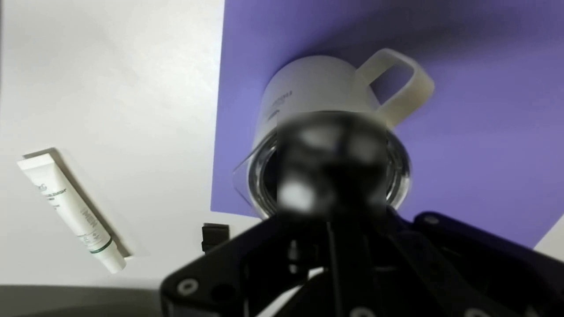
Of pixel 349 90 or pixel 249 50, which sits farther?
pixel 249 50

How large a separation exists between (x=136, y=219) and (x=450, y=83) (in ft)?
1.006

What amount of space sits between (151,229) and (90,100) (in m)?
0.143

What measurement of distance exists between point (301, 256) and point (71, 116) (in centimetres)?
23.9

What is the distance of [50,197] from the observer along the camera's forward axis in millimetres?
289

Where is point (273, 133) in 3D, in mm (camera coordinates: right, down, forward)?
(-5, -13, 158)

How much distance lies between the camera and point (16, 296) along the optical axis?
402 millimetres

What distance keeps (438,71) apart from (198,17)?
17.2 cm

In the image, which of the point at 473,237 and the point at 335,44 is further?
the point at 335,44

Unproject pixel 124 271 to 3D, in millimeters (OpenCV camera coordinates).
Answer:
(-183, 128, 371)

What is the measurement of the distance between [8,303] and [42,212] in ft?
0.628

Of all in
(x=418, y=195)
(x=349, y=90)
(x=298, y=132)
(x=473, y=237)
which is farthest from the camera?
(x=418, y=195)

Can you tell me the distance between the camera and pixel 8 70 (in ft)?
0.797

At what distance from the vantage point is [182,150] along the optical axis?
0.278 m

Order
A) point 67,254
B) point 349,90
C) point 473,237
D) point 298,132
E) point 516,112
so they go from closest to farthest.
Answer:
point 473,237, point 298,132, point 349,90, point 516,112, point 67,254

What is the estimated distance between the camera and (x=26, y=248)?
353 mm

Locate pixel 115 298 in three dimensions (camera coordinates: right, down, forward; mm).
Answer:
(-209, 172, 401)

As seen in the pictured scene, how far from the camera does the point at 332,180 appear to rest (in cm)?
13.5

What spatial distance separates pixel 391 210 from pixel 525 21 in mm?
183

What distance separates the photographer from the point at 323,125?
0.475 ft

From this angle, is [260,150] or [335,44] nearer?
[260,150]

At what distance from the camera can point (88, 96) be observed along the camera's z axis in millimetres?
252

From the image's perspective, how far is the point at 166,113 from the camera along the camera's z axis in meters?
0.258
